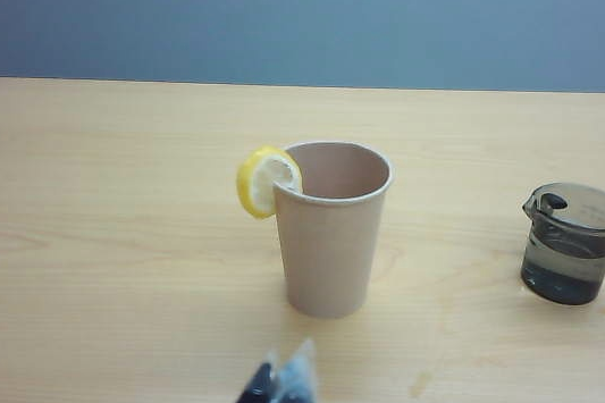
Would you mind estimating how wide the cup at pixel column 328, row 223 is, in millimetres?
Close to 59 millimetres.
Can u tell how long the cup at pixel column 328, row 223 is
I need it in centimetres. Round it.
around 11 centimetres
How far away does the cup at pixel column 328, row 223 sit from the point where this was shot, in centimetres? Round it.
Around 28 centimetres.
